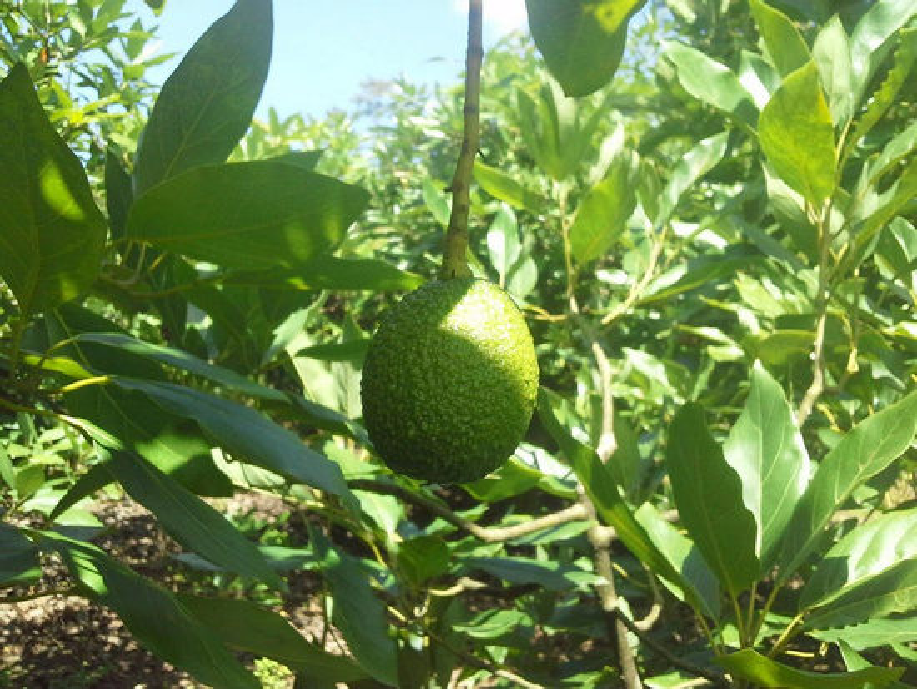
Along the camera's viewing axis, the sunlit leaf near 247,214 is 69 cm out.
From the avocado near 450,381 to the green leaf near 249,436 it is 11 cm.
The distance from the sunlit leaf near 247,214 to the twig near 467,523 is 33 cm.
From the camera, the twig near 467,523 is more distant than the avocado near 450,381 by 29 cm.
